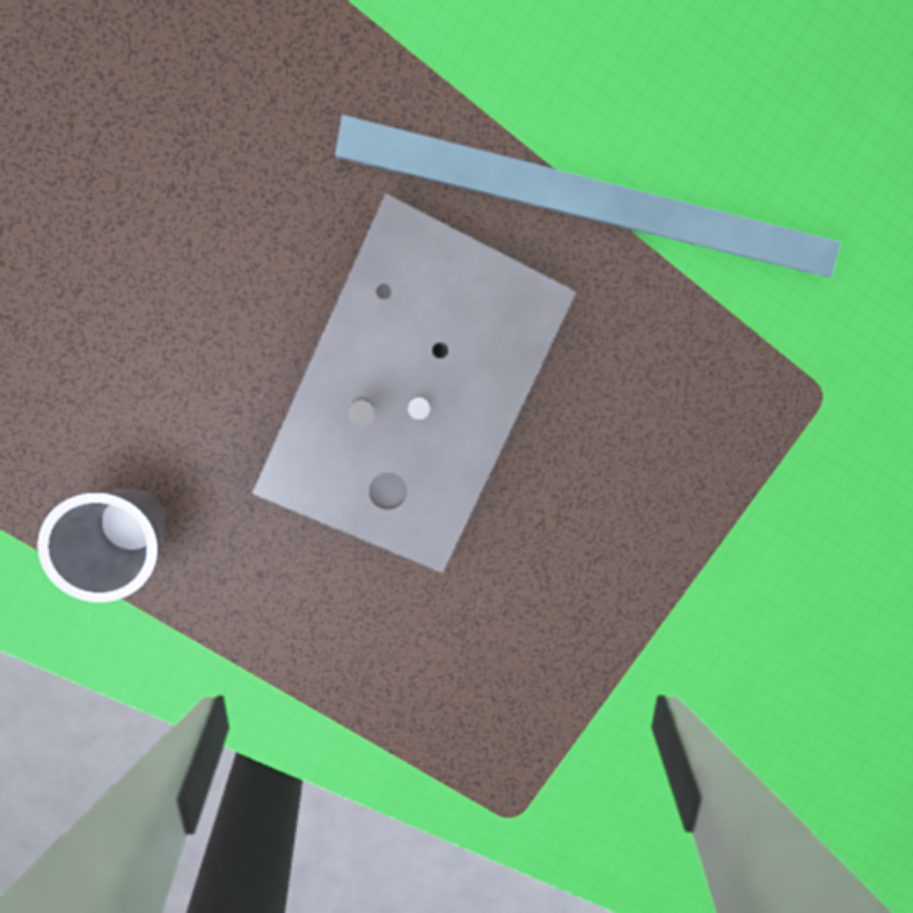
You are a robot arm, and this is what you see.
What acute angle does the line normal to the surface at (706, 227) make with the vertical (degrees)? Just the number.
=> 0
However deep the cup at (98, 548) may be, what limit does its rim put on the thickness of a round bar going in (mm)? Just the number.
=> 46
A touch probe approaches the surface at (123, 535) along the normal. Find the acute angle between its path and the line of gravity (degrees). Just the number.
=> 1
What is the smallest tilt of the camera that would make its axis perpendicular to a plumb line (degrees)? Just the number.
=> 78
